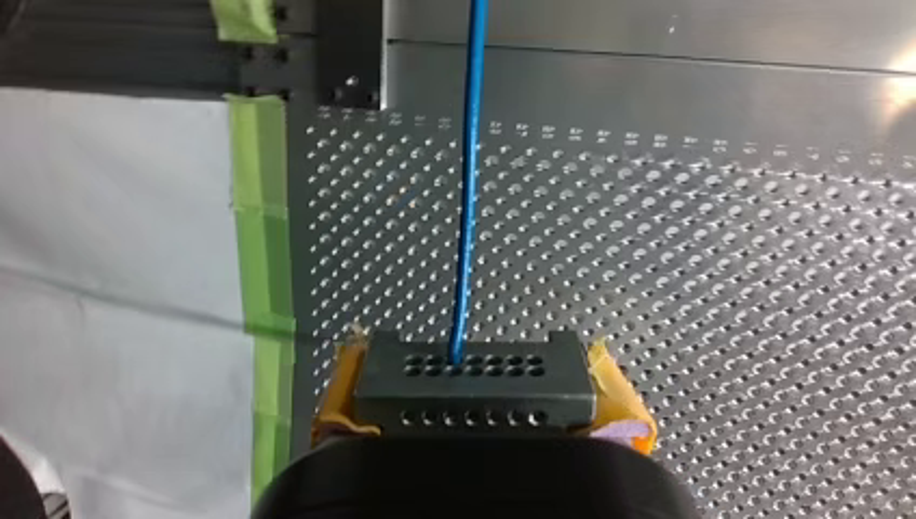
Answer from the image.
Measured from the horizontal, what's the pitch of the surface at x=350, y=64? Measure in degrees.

2°.

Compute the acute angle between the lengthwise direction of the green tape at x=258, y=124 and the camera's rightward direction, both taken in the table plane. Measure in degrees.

87°.

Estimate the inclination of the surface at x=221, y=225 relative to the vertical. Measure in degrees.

90°.

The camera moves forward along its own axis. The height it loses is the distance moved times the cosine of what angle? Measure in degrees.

23°.

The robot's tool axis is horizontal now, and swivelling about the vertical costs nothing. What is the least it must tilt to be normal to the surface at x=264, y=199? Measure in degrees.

90°.

